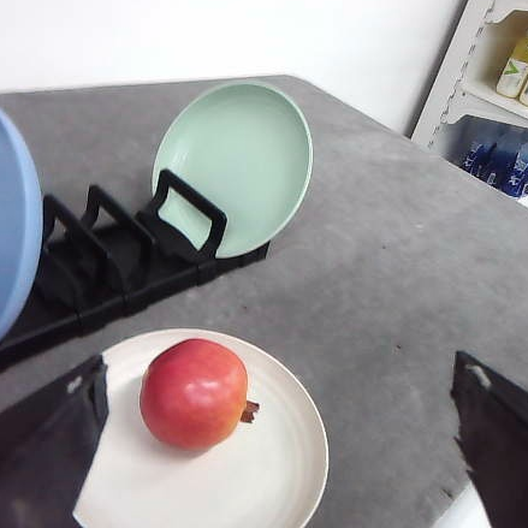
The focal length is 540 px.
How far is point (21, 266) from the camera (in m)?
0.368
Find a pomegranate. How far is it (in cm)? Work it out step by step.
Pixel: (194, 395)
Endpoints: (194, 338), (194, 450)
Size in pixels = 450 - 338 = 112 px
Real size ≈ 7.9 cm
Depth = focal length * real size / size in pixels = 540 * 7.9 / 112 = 38.1 cm
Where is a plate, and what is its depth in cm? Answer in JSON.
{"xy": [267, 479], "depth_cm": 42.0}
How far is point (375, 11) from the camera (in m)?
1.271
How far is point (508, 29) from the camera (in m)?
1.570
